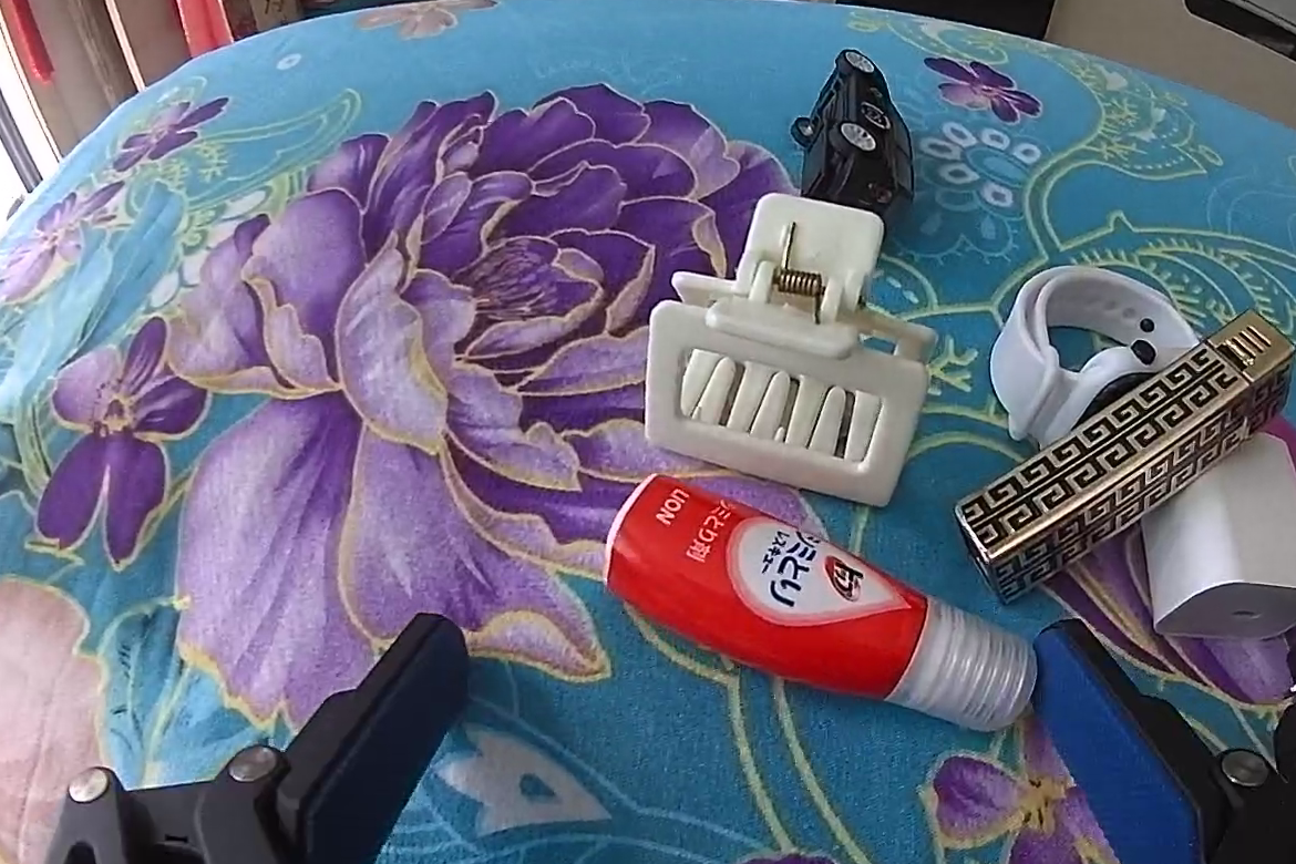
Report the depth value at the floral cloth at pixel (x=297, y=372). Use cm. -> I'd say 14.3 centimeters.
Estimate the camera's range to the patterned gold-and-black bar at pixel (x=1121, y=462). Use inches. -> Estimated at 4.4 inches.
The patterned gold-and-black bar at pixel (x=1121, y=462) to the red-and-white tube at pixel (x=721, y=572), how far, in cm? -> My estimate is 7.5 centimeters.
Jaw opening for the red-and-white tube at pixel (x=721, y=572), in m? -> I'd put it at 0.023 meters.
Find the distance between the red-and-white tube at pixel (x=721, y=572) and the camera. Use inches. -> I'd estimate 4.1 inches.
